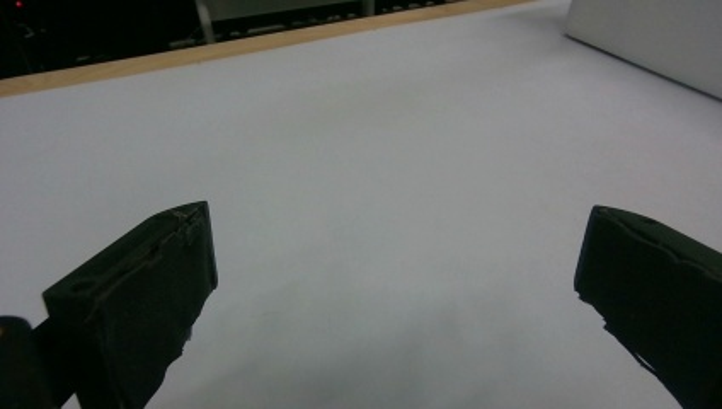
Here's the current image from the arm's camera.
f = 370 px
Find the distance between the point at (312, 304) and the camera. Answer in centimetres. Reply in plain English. Depth: 17.2 cm.
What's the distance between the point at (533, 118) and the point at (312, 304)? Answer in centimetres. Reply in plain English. That's roughly 23.3 cm.
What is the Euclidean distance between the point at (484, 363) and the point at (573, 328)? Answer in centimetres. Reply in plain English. About 4.7 cm.
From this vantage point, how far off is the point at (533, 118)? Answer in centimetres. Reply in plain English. Around 29.5 cm.
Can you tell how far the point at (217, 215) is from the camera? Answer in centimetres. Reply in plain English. About 21.2 cm from the camera.
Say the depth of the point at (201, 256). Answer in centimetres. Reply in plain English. That's 8.0 cm.
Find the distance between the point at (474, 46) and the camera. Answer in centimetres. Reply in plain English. Approximately 39.8 cm.
